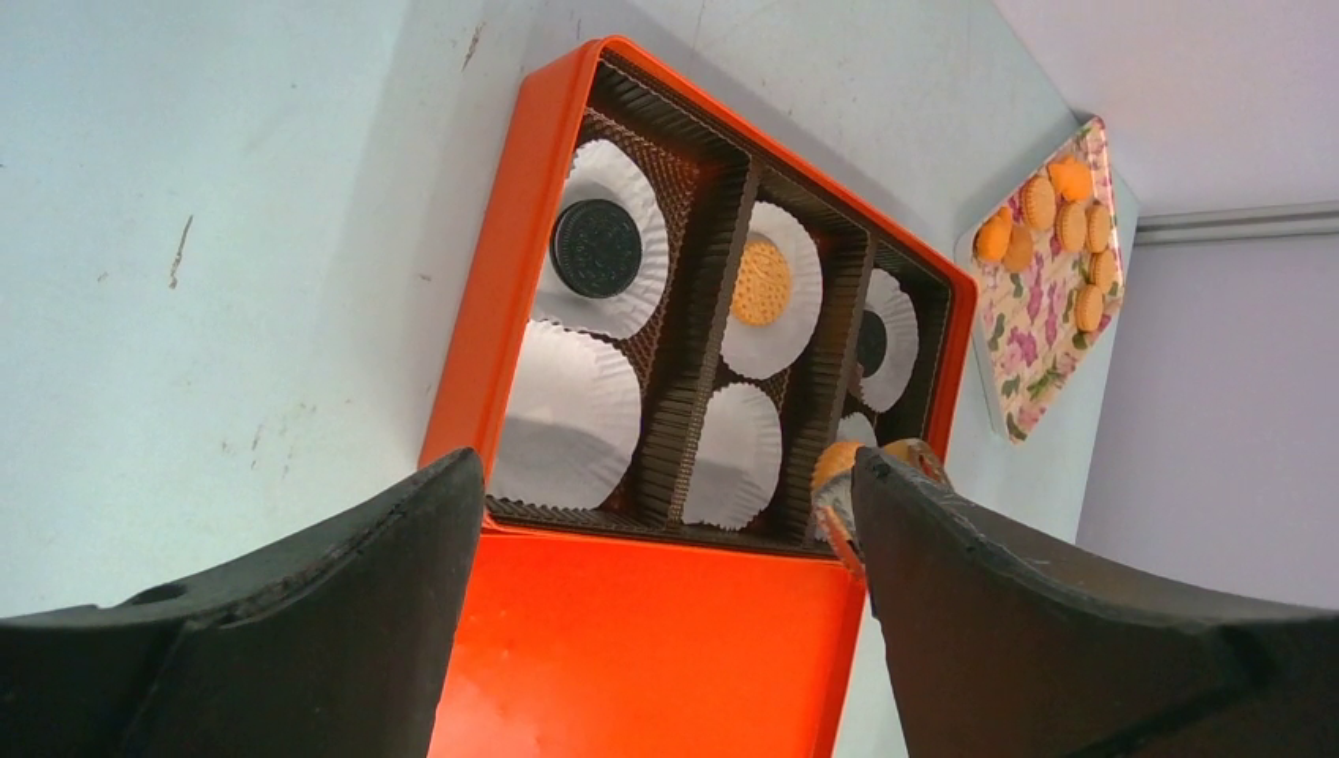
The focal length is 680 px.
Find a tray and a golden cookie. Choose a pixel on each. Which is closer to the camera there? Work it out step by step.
Tray: at (1035, 346), depth ≈ 64.4 cm
Golden cookie: at (760, 299), depth ≈ 38.6 cm
Compare the depths: 38.6 < 64.4
Answer: golden cookie
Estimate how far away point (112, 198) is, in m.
0.22
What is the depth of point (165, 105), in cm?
22.2
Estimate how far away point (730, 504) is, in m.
0.38
